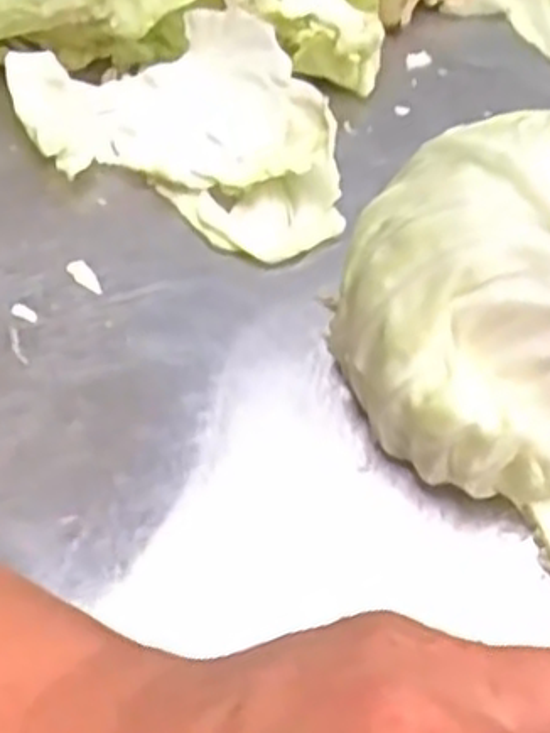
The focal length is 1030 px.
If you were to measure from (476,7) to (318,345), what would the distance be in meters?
0.20

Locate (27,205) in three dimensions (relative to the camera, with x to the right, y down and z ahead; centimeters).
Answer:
(-8.2, -5.4, 34.1)

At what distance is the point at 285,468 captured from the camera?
29.4cm

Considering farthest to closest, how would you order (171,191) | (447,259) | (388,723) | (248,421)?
(171,191)
(248,421)
(447,259)
(388,723)

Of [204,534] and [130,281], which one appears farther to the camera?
[130,281]

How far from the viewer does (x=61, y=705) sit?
21.2cm

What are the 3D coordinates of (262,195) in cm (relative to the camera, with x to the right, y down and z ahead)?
(-0.4, -5.8, 34.5)

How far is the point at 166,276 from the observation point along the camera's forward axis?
0.33 m

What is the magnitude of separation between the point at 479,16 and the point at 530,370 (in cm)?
22.1

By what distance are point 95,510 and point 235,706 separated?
0.10 meters

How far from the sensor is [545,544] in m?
0.28

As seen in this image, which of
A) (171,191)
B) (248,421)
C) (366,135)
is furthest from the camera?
(366,135)

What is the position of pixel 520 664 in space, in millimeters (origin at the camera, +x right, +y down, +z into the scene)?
(47, 56, 205)

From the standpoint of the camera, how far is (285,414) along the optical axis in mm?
302

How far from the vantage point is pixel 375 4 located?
40.8cm

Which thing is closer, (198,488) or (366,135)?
(198,488)

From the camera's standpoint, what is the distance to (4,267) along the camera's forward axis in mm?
326

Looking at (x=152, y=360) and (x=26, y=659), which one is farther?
(x=152, y=360)

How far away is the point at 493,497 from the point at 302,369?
0.216ft

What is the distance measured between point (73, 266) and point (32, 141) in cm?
5.6

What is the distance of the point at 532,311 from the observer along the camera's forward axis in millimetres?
260

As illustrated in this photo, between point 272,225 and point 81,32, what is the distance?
0.336 feet

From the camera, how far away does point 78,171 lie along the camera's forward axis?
1.131 ft
